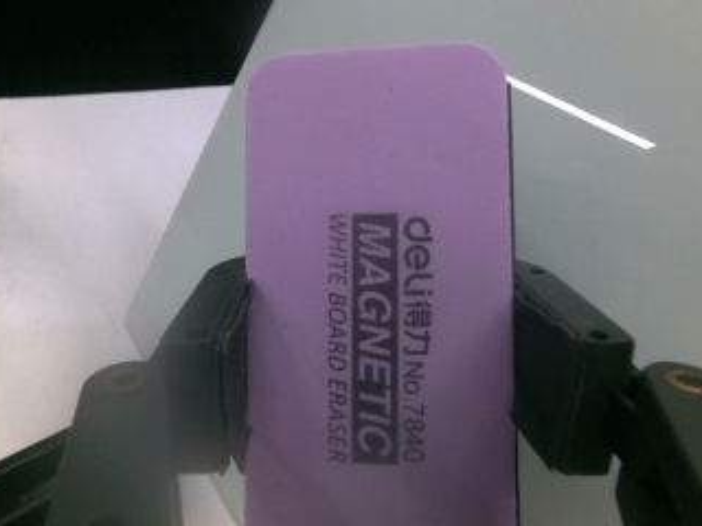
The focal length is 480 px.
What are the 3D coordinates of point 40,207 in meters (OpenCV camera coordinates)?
(-0.213, -0.038, 0.316)

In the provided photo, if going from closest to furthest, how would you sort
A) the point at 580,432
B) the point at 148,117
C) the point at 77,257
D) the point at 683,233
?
the point at 580,432 → the point at 683,233 → the point at 77,257 → the point at 148,117

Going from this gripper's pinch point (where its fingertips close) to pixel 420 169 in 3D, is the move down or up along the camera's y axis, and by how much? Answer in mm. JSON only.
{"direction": "up", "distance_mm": 23}

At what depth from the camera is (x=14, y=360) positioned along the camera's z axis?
0.754ft

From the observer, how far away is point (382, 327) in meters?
0.085

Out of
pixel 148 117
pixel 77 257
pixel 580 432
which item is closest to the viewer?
pixel 580 432

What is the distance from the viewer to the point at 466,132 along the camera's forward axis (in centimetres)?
8.5

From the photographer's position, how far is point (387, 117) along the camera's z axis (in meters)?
0.086

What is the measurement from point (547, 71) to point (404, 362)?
10.7 cm

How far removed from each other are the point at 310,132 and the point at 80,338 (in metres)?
0.222

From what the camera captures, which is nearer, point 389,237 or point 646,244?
point 389,237

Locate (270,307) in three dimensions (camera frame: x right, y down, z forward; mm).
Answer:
(-15, 8, 88)

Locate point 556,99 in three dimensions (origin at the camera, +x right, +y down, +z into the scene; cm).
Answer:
(6.0, -4.8, 14.2)

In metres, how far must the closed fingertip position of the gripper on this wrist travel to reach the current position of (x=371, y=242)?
0.029

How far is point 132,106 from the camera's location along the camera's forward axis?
1.492ft

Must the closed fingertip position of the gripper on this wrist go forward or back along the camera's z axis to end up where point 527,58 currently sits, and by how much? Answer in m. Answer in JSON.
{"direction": "forward", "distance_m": 0.034}

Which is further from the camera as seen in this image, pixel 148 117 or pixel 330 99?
pixel 148 117

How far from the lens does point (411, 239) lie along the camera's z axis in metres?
0.085

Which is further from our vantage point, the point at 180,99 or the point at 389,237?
the point at 180,99

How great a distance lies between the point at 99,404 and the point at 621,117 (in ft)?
0.465

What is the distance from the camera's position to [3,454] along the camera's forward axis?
0.647 feet

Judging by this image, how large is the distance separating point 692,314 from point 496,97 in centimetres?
8.1

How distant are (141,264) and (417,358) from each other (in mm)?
262

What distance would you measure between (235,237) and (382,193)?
138 millimetres

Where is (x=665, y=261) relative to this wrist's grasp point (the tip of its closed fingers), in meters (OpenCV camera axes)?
(0.077, -0.007, 0.012)

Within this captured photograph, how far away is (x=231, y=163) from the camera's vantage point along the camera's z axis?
0.713 feet

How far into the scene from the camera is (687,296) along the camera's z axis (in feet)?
0.399
